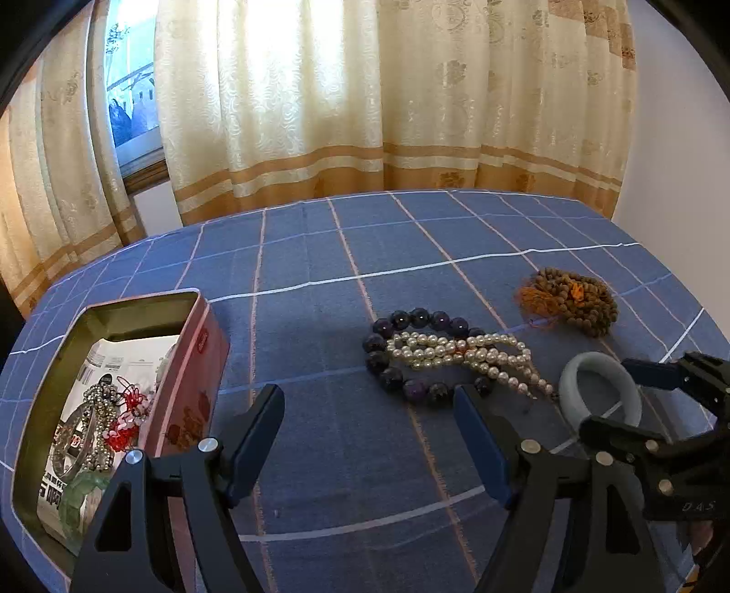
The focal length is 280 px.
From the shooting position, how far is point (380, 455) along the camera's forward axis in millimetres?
128

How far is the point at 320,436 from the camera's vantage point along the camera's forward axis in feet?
0.45

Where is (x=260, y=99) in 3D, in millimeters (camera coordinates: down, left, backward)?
(-487, 241, -460)

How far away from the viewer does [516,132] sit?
722 mm

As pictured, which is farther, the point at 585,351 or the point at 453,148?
the point at 453,148

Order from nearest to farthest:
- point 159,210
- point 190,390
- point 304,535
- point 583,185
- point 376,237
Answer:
point 304,535, point 190,390, point 376,237, point 159,210, point 583,185

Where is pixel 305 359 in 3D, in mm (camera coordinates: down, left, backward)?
(28, 39, -175)

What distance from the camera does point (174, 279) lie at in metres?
0.25

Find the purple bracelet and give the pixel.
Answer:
(411,319)

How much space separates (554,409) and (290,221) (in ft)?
1.07

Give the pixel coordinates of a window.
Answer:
(132, 91)

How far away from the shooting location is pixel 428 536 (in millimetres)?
95

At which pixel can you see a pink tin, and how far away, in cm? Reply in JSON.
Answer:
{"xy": [201, 365], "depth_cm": 14.0}

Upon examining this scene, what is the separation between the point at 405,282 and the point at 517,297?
3.83 inches

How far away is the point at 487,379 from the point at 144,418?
8.52 inches

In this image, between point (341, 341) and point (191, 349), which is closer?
point (191, 349)

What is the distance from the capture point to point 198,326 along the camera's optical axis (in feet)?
0.47

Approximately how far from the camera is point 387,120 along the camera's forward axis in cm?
59.9

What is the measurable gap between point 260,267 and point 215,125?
564 mm

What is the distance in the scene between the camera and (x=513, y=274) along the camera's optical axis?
0.24 m
